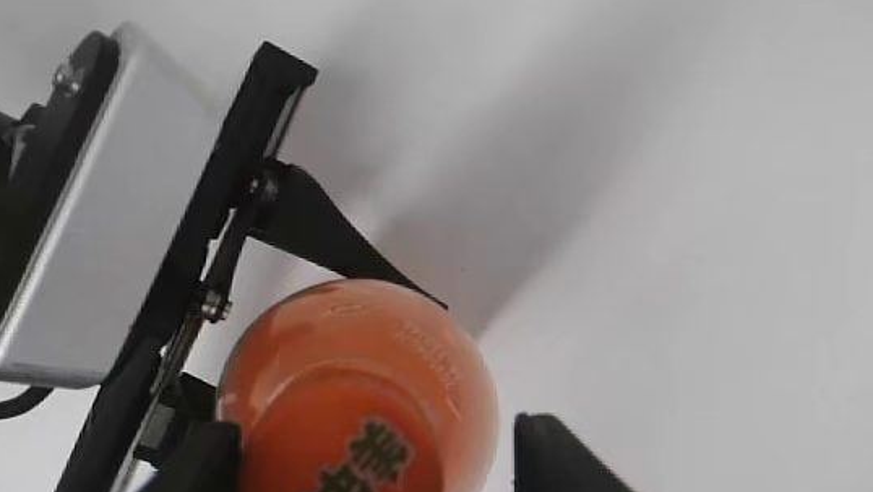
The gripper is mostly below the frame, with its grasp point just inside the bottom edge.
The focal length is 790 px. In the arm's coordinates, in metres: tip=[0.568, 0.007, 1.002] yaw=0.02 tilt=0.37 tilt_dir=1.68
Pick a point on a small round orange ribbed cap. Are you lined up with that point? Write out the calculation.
Small round orange ribbed cap: pixel (354, 432)
Spot straight below the gripper: (378, 481)
Error right in the image ≈ -0.003 m
Error up in the image ≈ 0.010 m
Image right, in the arm's axes = (cos(yaw), sin(yaw)) = (cos(0.02), sin(0.02)) = (1.000, 0.020)
Image up, in the arm's axes = (-sin(yaw), cos(yaw)) = (-0.020, 1.000)
Move = error right × image right + error up × image up = -0.003 × (1.000, 0.020) + 0.010 × (-0.020, 1.000) = (-0.003, 0.010) m
Target = tip + move = (0.568, 0.007) + (-0.003, 0.010) = (0.565, 0.017) m
Distance to move = √((-0.003)² + 0.010²) = 0.010 m
Lined up (within 0.02 m)? 0.010 < 0.02, so yes
